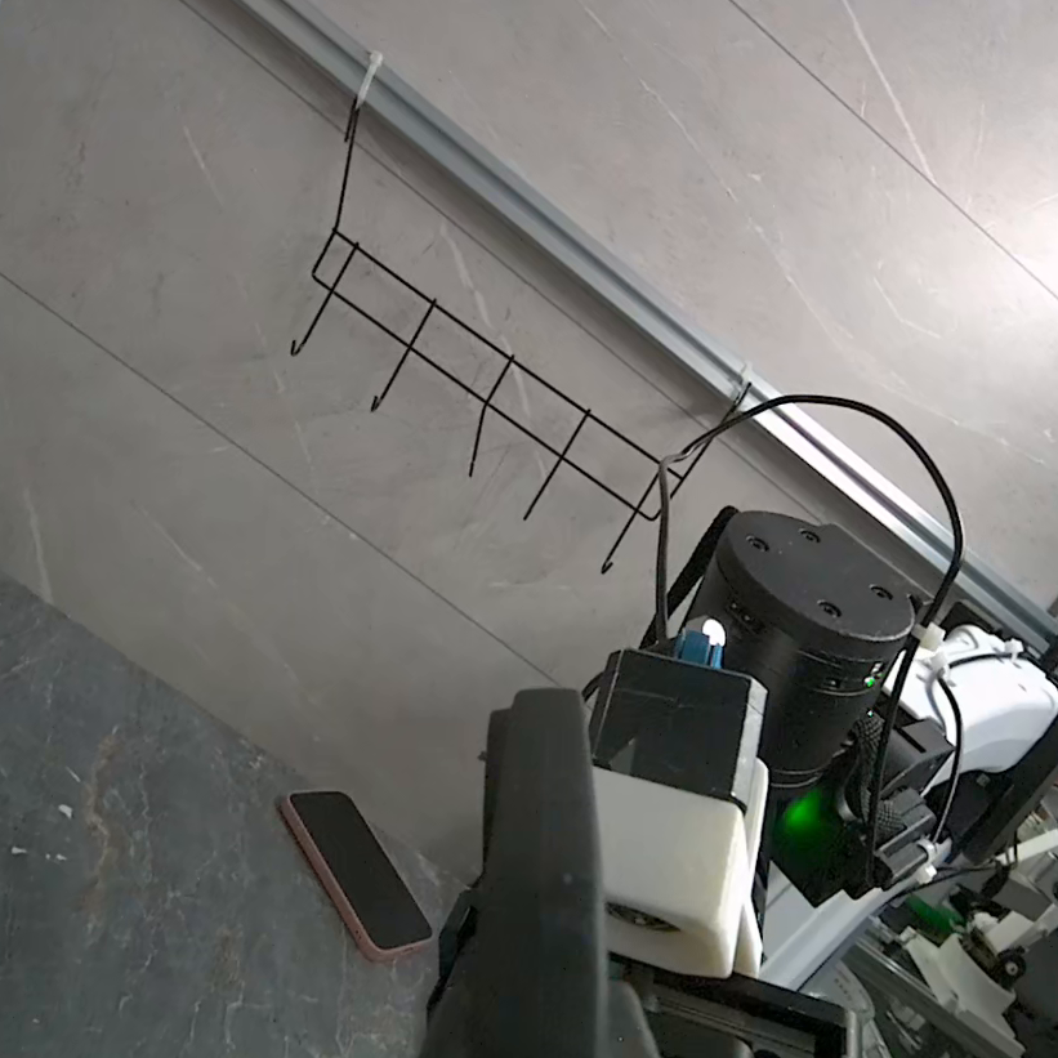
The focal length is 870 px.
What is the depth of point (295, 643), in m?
0.79
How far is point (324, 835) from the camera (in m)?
0.69
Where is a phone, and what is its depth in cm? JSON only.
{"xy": [338, 843], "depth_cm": 69.0}
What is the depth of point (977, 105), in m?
0.69
